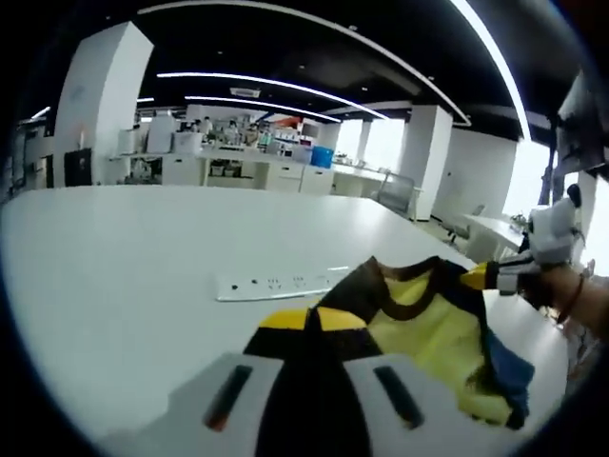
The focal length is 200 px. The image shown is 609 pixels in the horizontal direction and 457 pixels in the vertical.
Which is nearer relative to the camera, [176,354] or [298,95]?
[176,354]

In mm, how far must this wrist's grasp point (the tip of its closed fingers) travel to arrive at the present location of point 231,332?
139

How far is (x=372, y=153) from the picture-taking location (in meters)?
5.82

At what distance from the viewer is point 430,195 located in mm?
4057

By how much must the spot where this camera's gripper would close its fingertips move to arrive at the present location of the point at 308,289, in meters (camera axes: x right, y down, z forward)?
(-0.001, 0.054, 0.177)

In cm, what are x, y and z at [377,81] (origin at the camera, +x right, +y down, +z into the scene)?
(142.1, -304.8, 337.1)

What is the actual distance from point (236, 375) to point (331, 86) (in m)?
5.61

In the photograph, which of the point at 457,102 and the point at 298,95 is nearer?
the point at 457,102

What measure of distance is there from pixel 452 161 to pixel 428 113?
4.997 feet

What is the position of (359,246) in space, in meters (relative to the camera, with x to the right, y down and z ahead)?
(0.119, 0.058, 0.488)

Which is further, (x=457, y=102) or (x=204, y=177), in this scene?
(x=457, y=102)

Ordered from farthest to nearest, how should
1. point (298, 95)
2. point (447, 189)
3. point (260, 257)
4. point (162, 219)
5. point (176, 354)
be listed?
point (298, 95)
point (447, 189)
point (162, 219)
point (260, 257)
point (176, 354)

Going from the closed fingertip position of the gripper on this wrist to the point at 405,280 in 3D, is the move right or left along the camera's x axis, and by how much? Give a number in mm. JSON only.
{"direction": "right", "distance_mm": 114}

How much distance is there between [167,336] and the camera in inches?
6.16

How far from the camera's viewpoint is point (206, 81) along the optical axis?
13.320ft

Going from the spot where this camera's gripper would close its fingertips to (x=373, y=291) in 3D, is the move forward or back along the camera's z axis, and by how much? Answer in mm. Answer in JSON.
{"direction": "forward", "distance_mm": 39}

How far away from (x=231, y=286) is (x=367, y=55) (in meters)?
3.74

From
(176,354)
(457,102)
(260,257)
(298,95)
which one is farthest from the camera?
(298,95)

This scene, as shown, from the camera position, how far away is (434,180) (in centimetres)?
392.9

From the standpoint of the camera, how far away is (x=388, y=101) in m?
4.43

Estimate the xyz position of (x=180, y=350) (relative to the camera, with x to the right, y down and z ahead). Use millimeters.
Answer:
(-140, 137, 147)

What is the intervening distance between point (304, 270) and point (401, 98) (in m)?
5.29

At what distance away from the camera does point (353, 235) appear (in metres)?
0.54

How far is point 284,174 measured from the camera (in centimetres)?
217.5

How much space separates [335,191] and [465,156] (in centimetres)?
363.9

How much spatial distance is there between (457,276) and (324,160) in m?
2.43

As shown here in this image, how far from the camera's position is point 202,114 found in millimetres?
5280
